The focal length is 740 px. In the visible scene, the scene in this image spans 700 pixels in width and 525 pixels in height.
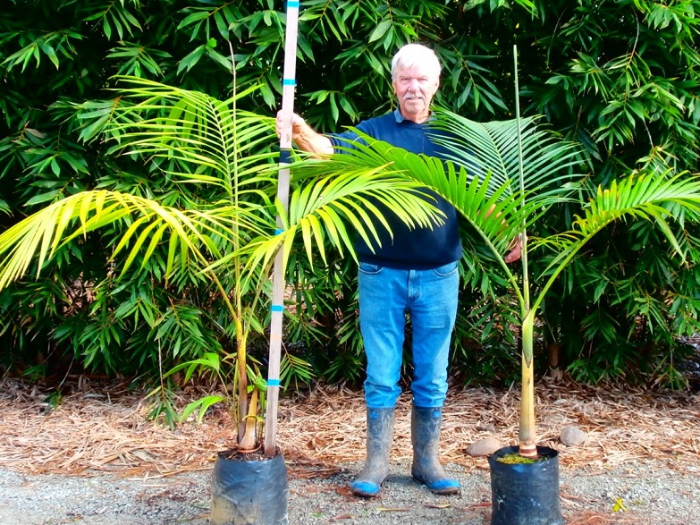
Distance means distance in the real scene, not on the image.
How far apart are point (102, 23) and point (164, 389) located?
1705 mm

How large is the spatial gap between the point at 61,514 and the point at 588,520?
1.80 m

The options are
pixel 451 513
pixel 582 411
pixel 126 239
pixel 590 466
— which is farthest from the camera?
pixel 582 411

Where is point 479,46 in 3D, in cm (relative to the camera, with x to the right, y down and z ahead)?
(61, -102, 351)

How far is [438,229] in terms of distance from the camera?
2.58 metres

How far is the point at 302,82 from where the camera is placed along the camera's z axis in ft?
11.6

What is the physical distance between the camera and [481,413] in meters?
3.72

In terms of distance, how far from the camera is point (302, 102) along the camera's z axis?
3.54 m

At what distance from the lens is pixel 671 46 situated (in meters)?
3.26

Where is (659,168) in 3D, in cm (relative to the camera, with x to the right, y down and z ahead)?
(139, -42, 330)

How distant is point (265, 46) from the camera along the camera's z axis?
10.3ft

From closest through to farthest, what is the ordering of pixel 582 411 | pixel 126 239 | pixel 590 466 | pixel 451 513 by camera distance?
1. pixel 126 239
2. pixel 451 513
3. pixel 590 466
4. pixel 582 411

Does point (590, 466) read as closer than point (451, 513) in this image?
No

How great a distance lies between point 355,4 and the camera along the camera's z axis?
316 cm

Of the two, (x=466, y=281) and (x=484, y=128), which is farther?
(x=466, y=281)

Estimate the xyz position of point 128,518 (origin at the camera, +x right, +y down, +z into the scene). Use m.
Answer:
(-0.76, 0.87, 2.53)

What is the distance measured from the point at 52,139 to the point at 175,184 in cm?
60

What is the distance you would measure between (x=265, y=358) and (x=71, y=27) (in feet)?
6.31

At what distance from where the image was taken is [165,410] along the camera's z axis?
3.41 metres

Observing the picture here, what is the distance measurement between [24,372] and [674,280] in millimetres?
3312

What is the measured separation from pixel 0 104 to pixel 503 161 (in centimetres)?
223

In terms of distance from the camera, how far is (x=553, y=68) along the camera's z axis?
362 cm
